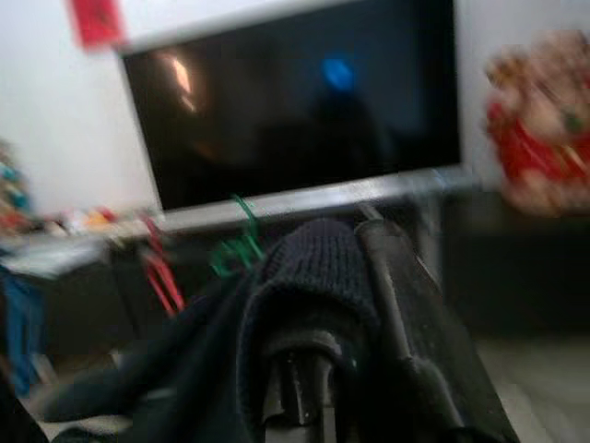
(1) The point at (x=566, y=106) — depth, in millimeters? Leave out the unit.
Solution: 920
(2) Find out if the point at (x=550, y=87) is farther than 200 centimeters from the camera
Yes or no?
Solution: No.
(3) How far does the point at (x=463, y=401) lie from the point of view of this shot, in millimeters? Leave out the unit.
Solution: 62
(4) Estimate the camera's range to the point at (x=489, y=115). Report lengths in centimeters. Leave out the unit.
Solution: 108.3
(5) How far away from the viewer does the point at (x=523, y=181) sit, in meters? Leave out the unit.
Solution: 1.023
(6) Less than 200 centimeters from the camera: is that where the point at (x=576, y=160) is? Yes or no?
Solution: Yes.
